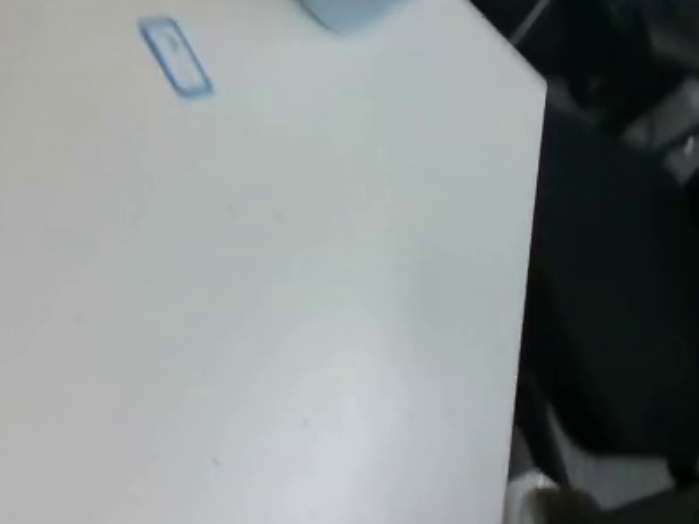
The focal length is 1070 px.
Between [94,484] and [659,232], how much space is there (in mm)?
1312

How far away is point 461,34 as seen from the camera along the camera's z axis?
74.7 centimetres

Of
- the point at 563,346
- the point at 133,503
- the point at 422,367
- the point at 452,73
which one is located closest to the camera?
the point at 133,503

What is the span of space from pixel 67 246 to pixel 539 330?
36.42 inches

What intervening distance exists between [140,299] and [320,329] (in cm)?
9.9

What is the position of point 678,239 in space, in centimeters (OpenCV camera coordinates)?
(48.4, -3.3, 159.7)

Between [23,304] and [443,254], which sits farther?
[443,254]

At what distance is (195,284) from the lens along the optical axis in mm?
445

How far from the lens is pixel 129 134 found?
0.46 m

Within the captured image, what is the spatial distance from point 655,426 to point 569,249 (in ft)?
0.77

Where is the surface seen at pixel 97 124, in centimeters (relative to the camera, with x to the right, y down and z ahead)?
(-10.5, -5.7, 44.8)

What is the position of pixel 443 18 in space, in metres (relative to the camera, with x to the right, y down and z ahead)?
(0.064, -0.166, 0.738)

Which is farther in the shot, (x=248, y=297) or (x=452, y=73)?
(x=452, y=73)

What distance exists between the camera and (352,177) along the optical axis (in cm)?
56.5

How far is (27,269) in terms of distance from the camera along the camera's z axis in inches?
15.26

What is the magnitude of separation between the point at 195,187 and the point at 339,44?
0.602ft

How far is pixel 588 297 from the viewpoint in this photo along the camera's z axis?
1303 millimetres

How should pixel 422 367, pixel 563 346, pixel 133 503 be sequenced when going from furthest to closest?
1. pixel 563 346
2. pixel 422 367
3. pixel 133 503

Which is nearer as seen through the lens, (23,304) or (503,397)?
(23,304)

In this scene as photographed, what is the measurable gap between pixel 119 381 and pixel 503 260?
0.30 meters

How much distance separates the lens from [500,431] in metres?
0.55

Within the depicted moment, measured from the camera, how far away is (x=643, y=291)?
141.9 cm

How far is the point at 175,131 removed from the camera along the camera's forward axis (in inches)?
18.98
